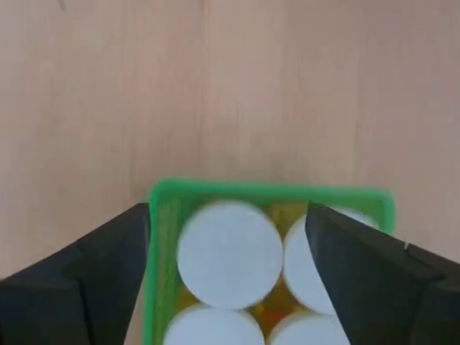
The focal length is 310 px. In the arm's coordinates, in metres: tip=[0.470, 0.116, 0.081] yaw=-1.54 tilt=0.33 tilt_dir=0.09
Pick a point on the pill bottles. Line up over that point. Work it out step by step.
Pill bottles: pixel (230, 253)
Going straight down, the gripper lands at: (221, 217)
Gap right in the image ≈ 0.004 m
Gap up in the image ≈ -0.014 m
Image right, in the arm's axes = (cos(yaw), sin(yaw)) = (cos(-1.54), sin(-1.54)) = (0.031, -1.000)
Image up, in the arm's axes = (-sin(yaw), cos(yaw)) = (1.000, 0.031)
Move = gap right × image right + gap up × image up = 0.004 × (0.031, -1.000) + (-0.014) × (1.000, 0.031) = (-0.014, -0.004) m
Goal = tip + move = (0.470, 0.116) + (-0.014, -0.004) = (0.456, 0.112) m
Length of the move = √((-0.014)² + (-0.004)²) = 0.015 m
Already lined up (within 0.02 m)? 0.015 < 0.02, so yes
